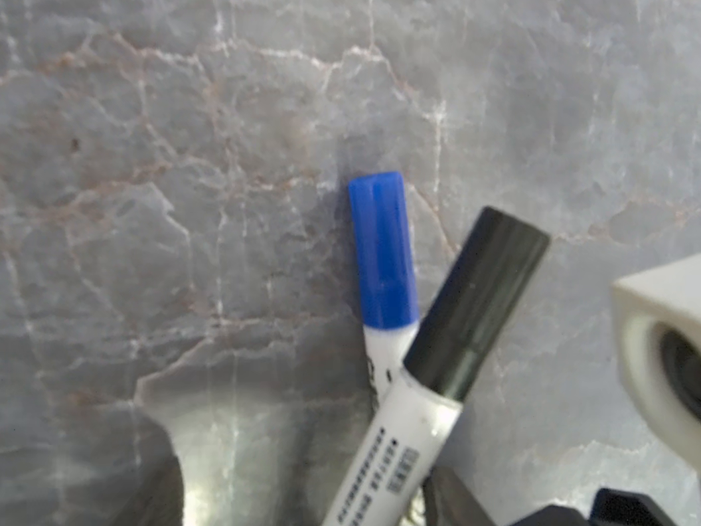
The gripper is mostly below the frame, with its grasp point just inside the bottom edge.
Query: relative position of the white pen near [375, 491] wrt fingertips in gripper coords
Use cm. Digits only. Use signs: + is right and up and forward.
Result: (1.8, 0.6, -0.2)
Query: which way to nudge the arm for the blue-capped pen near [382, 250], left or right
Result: right
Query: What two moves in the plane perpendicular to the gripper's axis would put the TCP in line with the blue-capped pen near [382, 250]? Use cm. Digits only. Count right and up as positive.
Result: (2.3, 3.8)
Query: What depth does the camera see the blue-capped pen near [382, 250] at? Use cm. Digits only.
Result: 10.6
